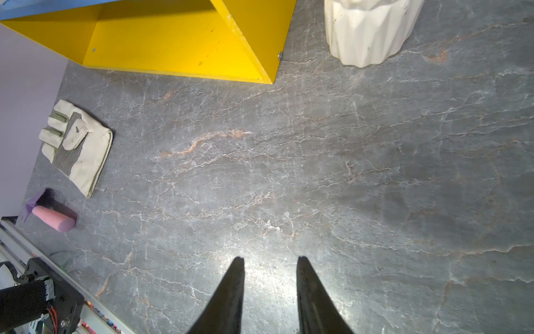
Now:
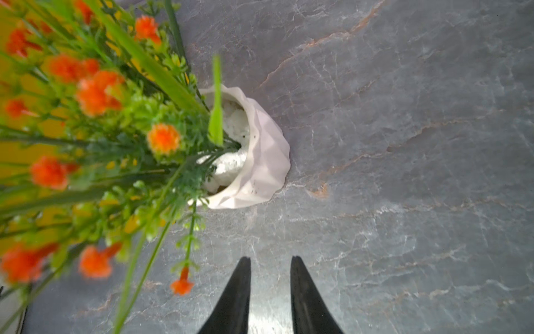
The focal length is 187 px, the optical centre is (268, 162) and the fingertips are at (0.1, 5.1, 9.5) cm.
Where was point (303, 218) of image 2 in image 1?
[414, 79]
